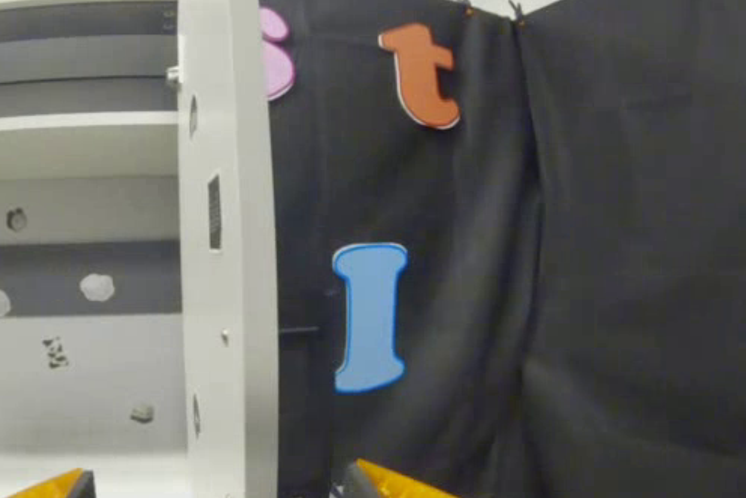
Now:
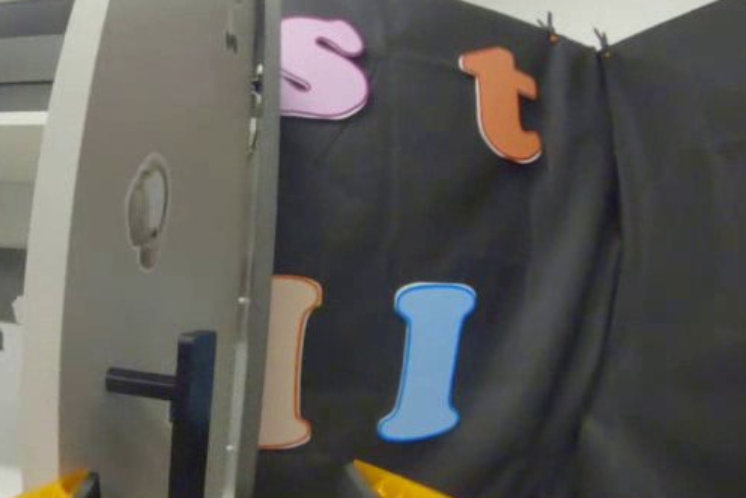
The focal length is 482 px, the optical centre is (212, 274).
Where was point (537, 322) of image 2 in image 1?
[468, 275]
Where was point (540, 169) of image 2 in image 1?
[459, 133]
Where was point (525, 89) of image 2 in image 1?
[443, 61]
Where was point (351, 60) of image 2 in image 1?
[276, 44]
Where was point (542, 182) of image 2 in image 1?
[462, 146]
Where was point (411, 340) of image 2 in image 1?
[352, 298]
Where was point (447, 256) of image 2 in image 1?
[377, 219]
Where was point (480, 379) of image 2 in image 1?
[420, 330]
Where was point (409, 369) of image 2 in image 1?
[353, 325]
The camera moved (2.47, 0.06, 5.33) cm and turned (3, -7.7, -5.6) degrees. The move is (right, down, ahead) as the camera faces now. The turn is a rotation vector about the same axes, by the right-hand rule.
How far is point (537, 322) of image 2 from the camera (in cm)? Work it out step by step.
In image 1: (468, 275)
Lens distortion: too large to triangulate
Depth by eye ≈ 69.1 cm
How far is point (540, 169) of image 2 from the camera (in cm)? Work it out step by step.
In image 1: (459, 133)
Lens distortion: too large to triangulate
Depth by eye ≈ 70.2 cm
